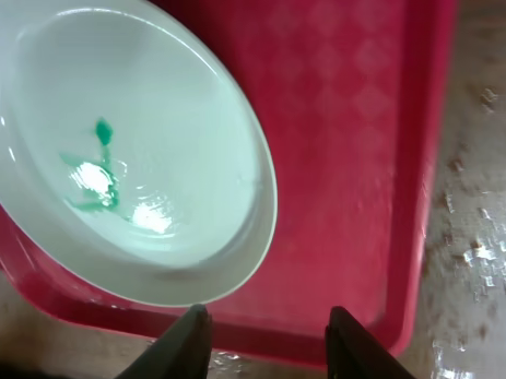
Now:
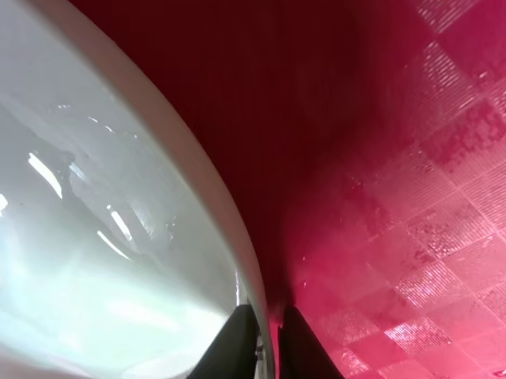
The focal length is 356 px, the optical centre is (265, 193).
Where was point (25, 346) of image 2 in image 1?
[106, 240]
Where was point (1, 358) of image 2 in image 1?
[91, 250]
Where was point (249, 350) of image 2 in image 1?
on the gripper
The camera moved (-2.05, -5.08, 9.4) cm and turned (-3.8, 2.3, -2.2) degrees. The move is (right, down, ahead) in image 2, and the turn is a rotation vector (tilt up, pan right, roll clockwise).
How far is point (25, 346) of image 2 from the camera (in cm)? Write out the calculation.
Same point in image 1: (106, 240)
Lens distortion: small
With the camera's turn undone = (106, 240) rotated by (3.8, -2.3, 2.2) degrees = (88, 210)
Shift in y = 210 − 346 = -136 px
Pixels from centre = 210 − 193 = 17 px
Depth = (focal length × move down − pixels from centre × move ahead) ÷ shift = (356 × (-5.08) − 17 × 9.4) ÷ (-136) = (-1808.48 − 159.8) ÷ (-136) = -1968.28 ÷ (-136) = 14.5 cm
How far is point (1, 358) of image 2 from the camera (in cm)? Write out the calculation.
Same point in image 1: (91, 250)
Lens distortion: small
With the camera's turn undone = (91, 250) rotated by (3.8, -2.3, 2.2) degrees = (73, 220)
Shift in y = 220 − 358 = -138 px
Pixels from centre = 220 − 193 = 27 px
Depth = (focal length × move down − pixels from centre × move ahead) ÷ shift = (356 × (-5.08) − 27 × 9.4) ÷ (-138) = (-1808.48 − 253.8) ÷ (-138) = -2062.28 ÷ (-138) = 14.9 cm
